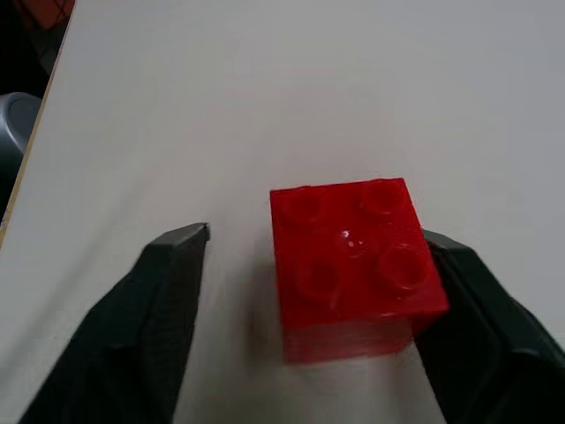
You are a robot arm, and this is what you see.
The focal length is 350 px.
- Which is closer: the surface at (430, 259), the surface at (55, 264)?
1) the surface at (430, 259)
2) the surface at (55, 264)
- 1
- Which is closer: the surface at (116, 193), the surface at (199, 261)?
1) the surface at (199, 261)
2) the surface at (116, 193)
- 1
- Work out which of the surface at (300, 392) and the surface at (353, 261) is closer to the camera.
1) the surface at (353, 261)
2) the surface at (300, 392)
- 1
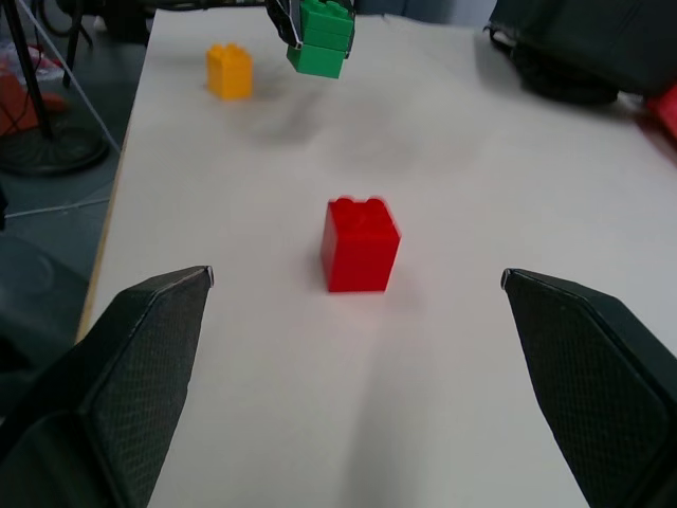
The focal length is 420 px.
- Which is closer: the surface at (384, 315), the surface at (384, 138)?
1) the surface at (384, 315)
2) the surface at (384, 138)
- 1
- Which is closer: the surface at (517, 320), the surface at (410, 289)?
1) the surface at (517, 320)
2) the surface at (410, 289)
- 1
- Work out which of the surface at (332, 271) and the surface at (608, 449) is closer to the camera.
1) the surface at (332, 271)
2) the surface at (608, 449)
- 2
